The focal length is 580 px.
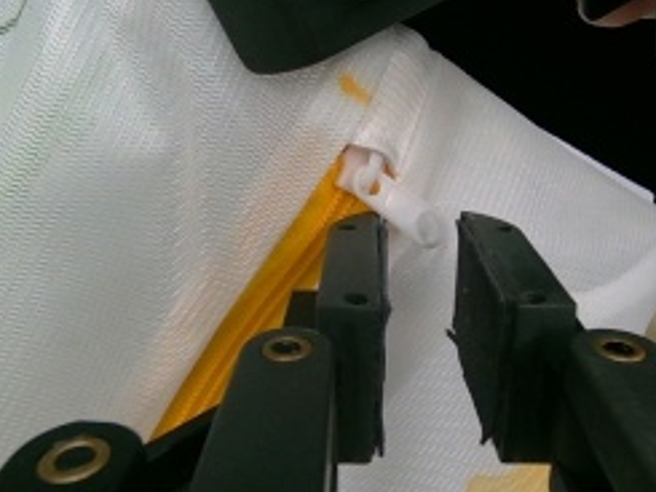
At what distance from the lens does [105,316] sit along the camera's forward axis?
0.408ft

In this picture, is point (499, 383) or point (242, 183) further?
point (242, 183)

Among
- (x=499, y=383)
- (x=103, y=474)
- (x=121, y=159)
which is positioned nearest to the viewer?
(x=103, y=474)

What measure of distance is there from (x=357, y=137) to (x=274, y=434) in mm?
102

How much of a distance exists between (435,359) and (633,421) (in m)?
0.107

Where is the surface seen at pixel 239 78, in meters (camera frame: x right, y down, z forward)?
(-0.021, -0.041, 0.147)

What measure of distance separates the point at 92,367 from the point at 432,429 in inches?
3.57

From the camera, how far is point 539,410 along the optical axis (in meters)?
0.079

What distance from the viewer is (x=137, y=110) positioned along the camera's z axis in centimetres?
14.3

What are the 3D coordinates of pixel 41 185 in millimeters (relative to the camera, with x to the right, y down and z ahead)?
(-57, -12, 121)

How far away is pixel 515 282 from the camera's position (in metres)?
0.084

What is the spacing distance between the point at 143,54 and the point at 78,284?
0.059 meters

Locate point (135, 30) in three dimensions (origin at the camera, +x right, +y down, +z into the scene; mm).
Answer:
(-46, -52, 145)

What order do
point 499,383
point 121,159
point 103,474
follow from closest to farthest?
1. point 103,474
2. point 499,383
3. point 121,159

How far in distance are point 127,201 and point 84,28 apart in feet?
0.157

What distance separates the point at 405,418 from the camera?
0.162 metres

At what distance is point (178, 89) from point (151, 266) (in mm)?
46

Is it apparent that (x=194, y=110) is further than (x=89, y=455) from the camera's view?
Yes

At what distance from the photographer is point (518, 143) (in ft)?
0.519

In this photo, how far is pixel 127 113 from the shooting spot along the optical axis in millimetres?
143

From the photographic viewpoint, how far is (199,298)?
12.9 cm

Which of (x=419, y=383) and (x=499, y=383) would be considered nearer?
(x=499, y=383)

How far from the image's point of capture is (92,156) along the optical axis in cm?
12.5
